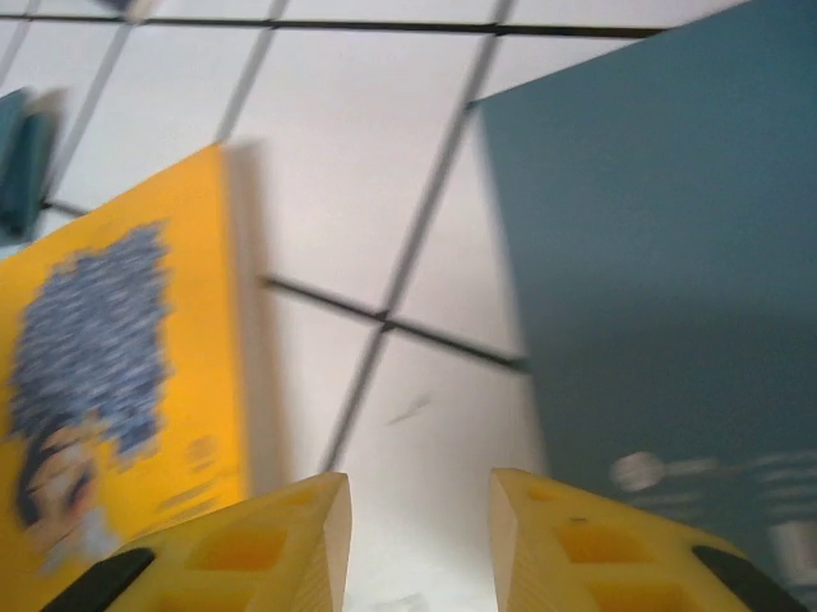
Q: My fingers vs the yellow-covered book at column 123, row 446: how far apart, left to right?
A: Left by 95 mm
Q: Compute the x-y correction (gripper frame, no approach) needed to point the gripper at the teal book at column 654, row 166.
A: Right by 55 mm / up by 51 mm
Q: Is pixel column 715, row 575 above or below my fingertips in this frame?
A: Below
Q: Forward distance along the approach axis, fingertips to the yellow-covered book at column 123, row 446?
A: Approx. 58 mm
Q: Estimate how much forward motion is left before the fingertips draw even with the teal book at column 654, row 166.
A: Approx. 51 mm
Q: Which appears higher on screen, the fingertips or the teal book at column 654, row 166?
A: The teal book at column 654, row 166
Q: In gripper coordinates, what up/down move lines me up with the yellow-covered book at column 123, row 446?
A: Down by 40 mm
